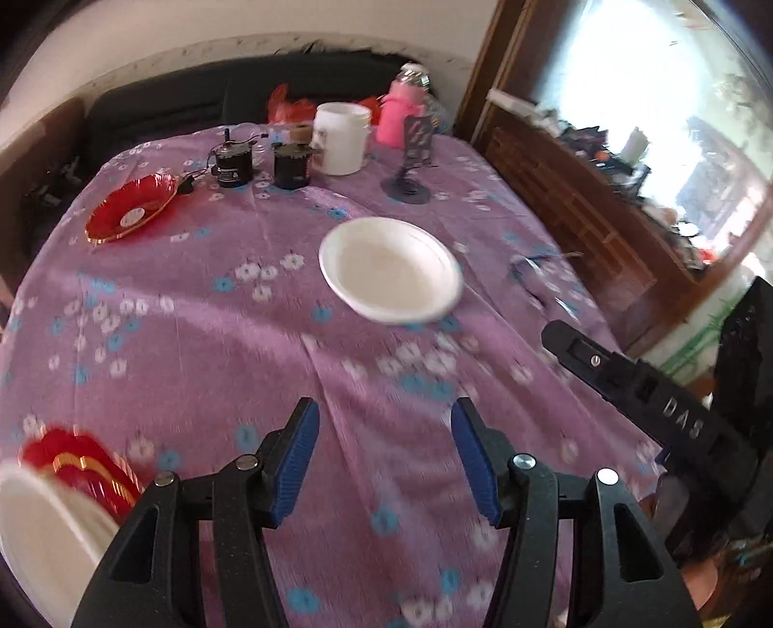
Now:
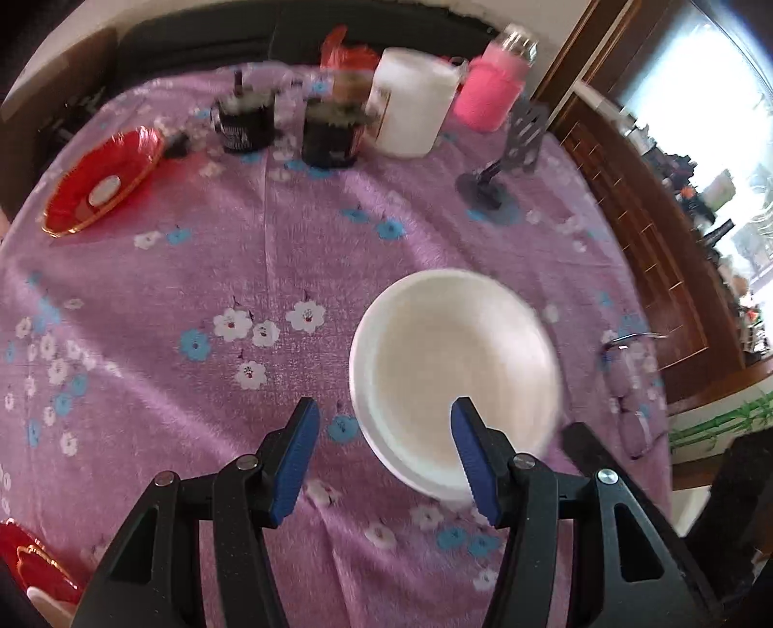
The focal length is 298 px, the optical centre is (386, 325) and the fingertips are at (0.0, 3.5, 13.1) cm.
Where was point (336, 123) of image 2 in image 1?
[295, 157]
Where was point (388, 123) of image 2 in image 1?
[328, 155]
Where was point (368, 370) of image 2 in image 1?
[331, 271]
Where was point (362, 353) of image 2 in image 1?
[326, 264]
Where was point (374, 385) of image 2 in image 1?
[336, 278]
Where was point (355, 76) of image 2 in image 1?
[302, 125]
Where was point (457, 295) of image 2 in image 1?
[379, 230]
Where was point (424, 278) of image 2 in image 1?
[355, 223]
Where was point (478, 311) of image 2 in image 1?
[394, 237]
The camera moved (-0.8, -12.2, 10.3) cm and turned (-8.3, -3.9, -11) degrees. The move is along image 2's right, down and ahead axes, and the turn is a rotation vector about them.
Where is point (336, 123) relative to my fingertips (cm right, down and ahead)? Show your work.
Same point in image 1: (295, 157)
Lens distortion: too large to triangulate
Depth by eye ~ 21.5 cm
Right of the camera ~ -4.3 cm
Down from the camera ~ -17.7 cm
Offset = (right, down, depth) - fingertips = (-4.3, -17.7, 21.5) - (0.0, 3.5, 13.1) = (-4.3, -21.2, 8.4) cm
Between the fingers? no
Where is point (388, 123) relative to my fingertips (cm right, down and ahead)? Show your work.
Same point in image 1: (328, 155)
Lens distortion: too large to triangulate
Depth by eye ~ 25.0 cm
Right of the camera ~ 0.3 cm
Down from the camera ~ -20.4 cm
Offset = (right, down, depth) - fingertips = (0.3, -20.4, 25.0) - (0.0, 3.5, 13.1) = (0.3, -23.9, 11.9) cm
Between the fingers? no
